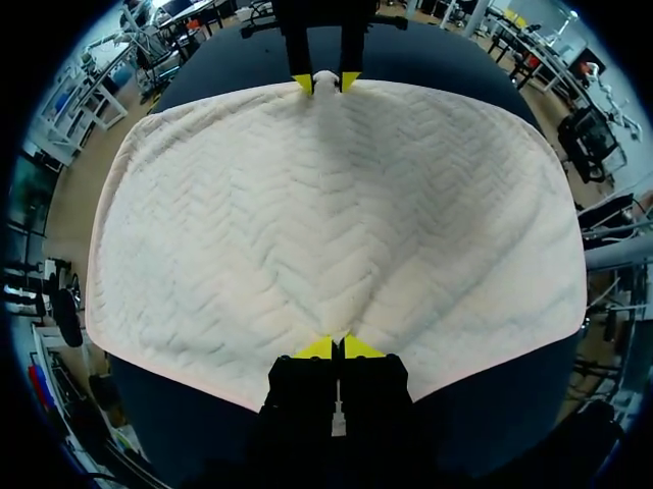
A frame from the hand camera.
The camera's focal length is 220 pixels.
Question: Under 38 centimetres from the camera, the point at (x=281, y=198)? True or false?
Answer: True

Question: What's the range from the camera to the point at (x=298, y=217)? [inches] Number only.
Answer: 6.3

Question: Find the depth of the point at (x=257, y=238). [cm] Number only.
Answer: 15.6

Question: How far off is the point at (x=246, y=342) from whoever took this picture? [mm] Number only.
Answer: 139

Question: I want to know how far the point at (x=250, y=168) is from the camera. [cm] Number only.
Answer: 16.4

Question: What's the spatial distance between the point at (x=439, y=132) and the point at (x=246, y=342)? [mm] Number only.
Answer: 256

